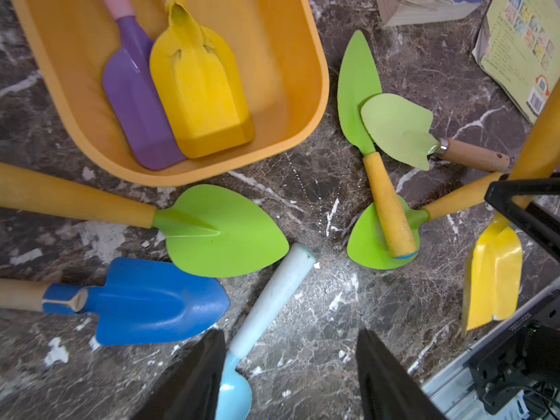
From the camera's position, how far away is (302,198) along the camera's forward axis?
0.764 ft

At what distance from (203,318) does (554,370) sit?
0.40 meters

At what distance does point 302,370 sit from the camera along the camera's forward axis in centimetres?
23.0

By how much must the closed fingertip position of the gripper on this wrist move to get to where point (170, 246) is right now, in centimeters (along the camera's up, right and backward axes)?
(2.2, -9.4, -10.3)

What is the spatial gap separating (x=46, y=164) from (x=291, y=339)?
0.24m

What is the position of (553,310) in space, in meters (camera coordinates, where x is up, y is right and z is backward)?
(-0.132, 0.384, -0.311)

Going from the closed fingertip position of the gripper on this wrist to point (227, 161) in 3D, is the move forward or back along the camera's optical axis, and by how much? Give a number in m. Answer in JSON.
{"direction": "forward", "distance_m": 0.053}

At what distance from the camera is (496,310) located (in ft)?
0.66

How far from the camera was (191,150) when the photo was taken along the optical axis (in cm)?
19.4

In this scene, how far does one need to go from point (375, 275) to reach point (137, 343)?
22.6 cm

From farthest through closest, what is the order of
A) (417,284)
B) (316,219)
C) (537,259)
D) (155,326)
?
(537,259)
(417,284)
(316,219)
(155,326)

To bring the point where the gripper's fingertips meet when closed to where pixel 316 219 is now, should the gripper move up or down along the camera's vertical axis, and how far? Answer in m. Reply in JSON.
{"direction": "up", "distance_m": 0.041}

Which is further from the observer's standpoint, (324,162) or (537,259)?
(537,259)

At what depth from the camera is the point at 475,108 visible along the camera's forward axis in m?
0.30

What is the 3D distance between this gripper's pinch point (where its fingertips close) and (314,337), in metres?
0.16

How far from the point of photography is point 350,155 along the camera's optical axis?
247 mm

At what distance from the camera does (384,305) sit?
10.01 inches

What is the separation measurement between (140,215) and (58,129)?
0.09 metres

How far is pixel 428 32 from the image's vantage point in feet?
0.91

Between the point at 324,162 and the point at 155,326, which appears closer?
the point at 155,326

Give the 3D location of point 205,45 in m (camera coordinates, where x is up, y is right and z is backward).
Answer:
(0.114, -0.054, -0.177)

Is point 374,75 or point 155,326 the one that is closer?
point 155,326

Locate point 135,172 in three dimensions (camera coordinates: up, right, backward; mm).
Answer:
(20, -81, -137)

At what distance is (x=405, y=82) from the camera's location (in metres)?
0.27

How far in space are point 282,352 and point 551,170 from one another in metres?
0.24

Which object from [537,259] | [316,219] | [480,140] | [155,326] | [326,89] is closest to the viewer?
[326,89]

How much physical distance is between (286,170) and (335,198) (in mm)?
59
